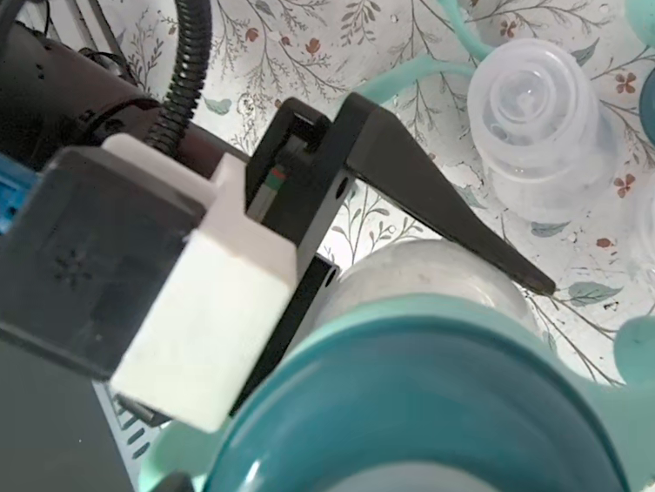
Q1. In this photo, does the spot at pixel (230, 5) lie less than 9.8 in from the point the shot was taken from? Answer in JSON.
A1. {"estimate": false}

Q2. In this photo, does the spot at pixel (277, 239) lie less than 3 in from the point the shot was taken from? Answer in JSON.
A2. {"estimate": false}

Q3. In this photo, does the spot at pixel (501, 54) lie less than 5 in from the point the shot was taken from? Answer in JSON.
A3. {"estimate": false}

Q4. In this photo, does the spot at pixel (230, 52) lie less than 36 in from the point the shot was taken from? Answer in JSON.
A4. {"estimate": true}

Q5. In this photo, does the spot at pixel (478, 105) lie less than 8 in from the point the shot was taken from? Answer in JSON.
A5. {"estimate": false}

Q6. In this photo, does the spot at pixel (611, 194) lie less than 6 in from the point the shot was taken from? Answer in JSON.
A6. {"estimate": false}

